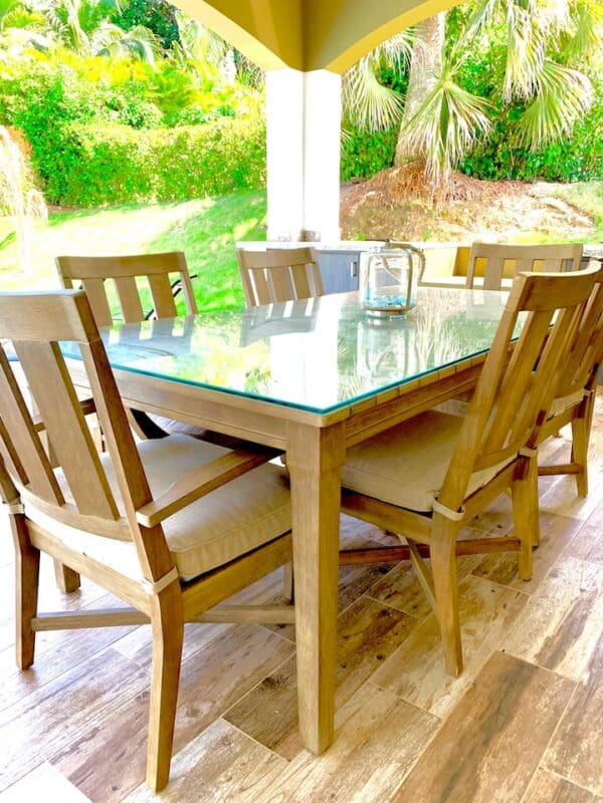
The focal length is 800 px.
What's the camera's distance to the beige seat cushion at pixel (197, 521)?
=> approximately 1589 millimetres
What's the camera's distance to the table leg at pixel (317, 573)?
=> approximately 1555 millimetres
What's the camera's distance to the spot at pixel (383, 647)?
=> approximately 1953 millimetres
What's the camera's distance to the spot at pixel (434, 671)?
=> approximately 1868 millimetres
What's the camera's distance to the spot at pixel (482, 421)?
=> approximately 1671 millimetres
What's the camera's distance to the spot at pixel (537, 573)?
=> approximately 2273 millimetres
